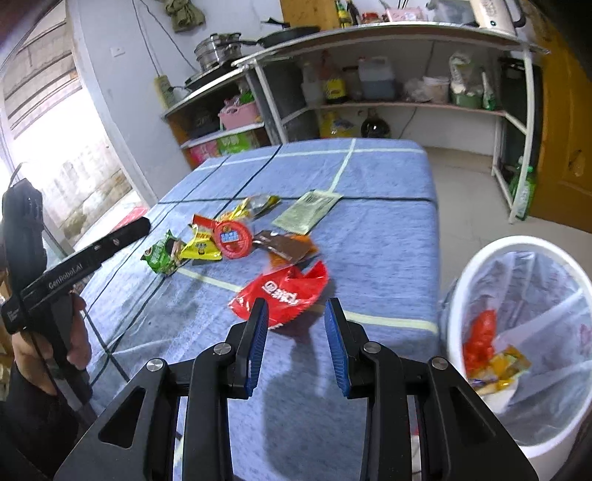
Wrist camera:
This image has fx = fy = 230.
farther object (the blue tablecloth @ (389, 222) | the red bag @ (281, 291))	The blue tablecloth.
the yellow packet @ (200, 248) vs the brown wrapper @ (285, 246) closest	The brown wrapper.
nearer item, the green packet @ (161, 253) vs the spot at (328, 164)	The green packet @ (161, 253).
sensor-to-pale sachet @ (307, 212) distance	27.6 cm.
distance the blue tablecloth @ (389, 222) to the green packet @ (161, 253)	29.7 cm.
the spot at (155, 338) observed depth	20.2 cm.
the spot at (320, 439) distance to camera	10.7 cm.
